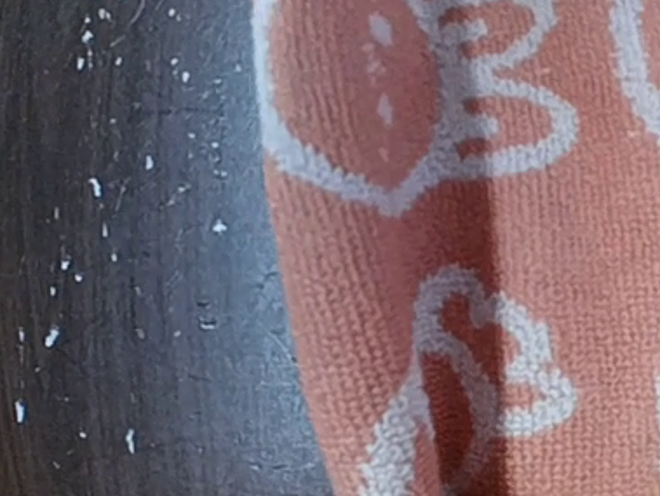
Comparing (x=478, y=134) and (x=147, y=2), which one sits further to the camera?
(x=147, y=2)

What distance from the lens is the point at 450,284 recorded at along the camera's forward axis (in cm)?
9.2

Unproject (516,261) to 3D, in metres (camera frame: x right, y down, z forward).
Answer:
(0.030, 0.002, 0.092)

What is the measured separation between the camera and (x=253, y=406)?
0.423ft

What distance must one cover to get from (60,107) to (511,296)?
0.143 metres

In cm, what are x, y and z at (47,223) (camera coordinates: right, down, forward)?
(-8.5, -0.7, 16.5)

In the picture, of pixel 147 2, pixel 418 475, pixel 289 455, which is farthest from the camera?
pixel 147 2

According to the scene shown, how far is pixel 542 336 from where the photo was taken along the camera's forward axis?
0.089 metres

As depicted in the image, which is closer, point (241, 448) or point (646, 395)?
point (646, 395)

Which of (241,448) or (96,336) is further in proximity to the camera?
(96,336)

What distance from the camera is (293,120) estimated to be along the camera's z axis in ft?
0.276

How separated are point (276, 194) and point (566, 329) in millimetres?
50

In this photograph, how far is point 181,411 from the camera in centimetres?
13.8

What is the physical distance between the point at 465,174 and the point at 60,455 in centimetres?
14.5

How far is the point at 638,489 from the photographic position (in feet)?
0.257

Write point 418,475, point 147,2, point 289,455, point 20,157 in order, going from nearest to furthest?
point 418,475, point 289,455, point 147,2, point 20,157

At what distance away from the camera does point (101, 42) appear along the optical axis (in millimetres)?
158

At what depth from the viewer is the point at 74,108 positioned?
0.532 feet

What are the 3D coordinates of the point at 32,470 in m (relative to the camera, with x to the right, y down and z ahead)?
(-0.098, 0.072, 0.168)

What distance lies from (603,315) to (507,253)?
0.061 feet

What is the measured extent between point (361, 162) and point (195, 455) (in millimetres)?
90

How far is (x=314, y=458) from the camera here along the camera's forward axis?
0.122 meters

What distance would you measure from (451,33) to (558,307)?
0.168ft
